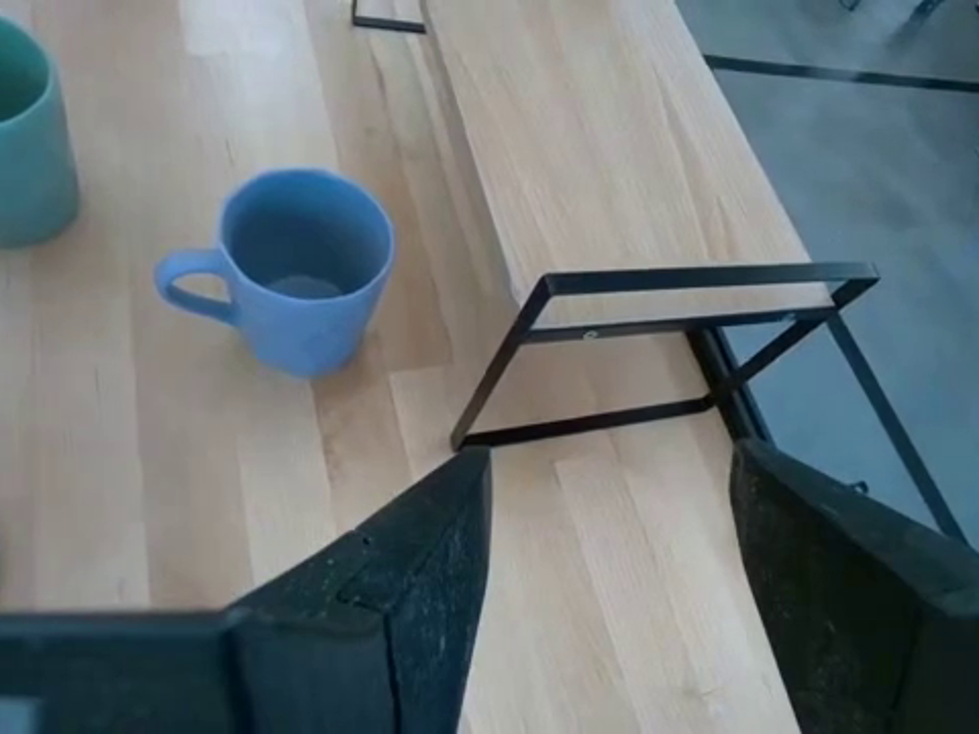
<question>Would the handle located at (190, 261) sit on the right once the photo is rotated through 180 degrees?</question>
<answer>yes</answer>
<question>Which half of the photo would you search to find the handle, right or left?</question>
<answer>left</answer>
